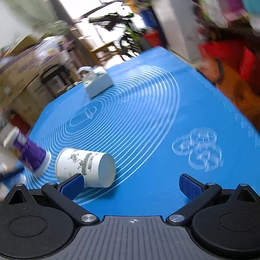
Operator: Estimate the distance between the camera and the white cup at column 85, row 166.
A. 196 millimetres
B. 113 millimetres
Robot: A
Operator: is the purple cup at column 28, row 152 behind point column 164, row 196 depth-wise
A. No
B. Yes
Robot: B
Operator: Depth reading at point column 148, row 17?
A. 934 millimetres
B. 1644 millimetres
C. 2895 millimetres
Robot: B
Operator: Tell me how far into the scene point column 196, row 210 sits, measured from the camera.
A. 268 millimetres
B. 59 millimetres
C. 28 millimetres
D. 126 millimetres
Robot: B
